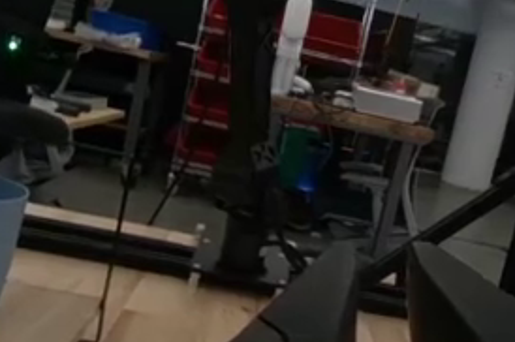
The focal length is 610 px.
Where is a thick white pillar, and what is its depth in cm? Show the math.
Position in the image: (506, 17)
Opposite edges: (464, 88), (511, 99)
Size in the image = √((511 − 464)² + (99 − 88)²) = 48 px
Physical size ≈ 40.1 cm
Depth = focal length × physical size / size in the image = 610 × 40.1 / 48 = 509.6 cm
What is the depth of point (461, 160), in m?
5.07
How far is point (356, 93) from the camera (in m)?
2.64
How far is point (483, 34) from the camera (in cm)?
505.0
